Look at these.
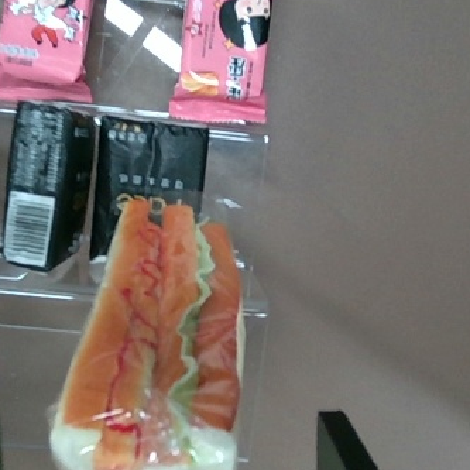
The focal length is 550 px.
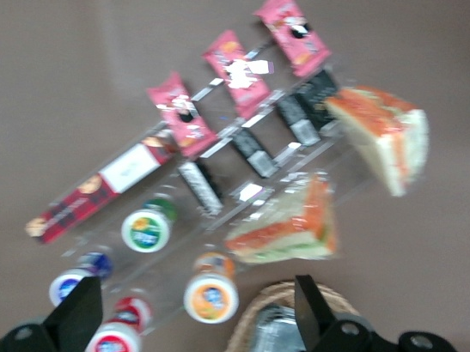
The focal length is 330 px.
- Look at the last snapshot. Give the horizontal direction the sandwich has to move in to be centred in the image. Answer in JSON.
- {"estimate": "left"}
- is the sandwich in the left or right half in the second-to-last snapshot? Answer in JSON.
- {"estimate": "left"}
